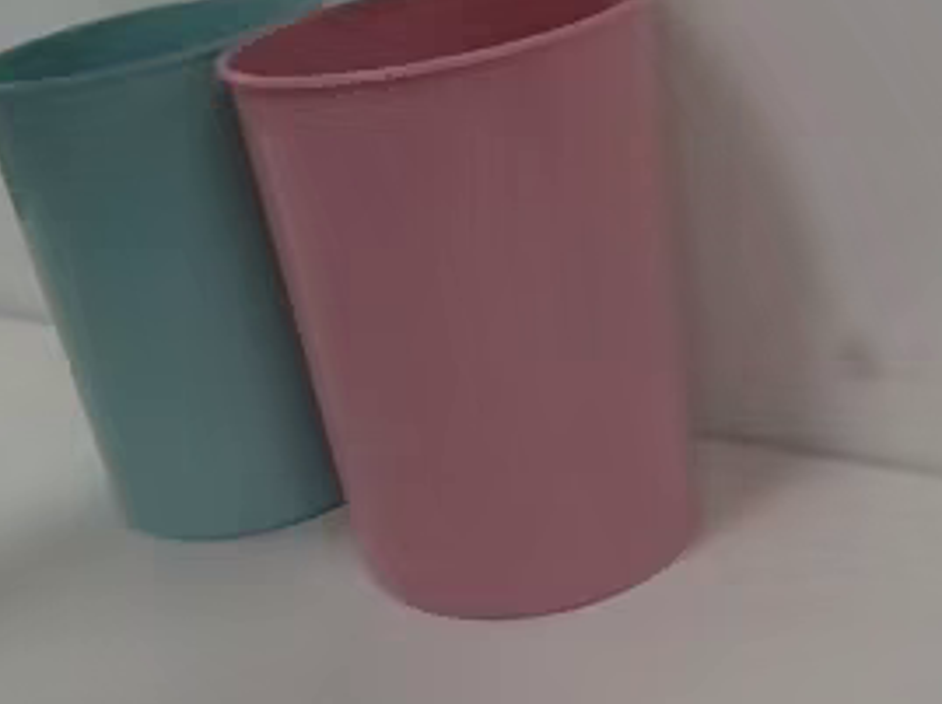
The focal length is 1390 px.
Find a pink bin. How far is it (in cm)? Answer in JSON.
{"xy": [478, 246], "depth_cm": 46.4}
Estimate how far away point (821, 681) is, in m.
0.475
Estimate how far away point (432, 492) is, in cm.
52.1
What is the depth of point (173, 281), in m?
0.567
